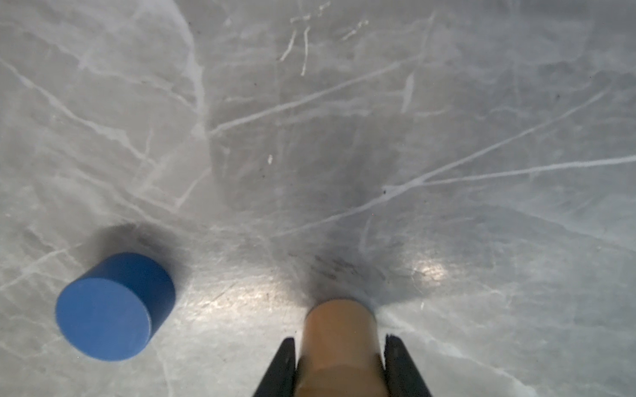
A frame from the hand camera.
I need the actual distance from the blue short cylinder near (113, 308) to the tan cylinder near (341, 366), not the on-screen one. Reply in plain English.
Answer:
Around 2.9in.
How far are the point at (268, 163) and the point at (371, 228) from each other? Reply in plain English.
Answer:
1.6in
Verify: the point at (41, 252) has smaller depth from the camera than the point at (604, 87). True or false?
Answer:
False.
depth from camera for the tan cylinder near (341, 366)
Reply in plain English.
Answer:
Close to 3.2in.
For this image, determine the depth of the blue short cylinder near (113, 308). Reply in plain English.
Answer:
3.9in from the camera.
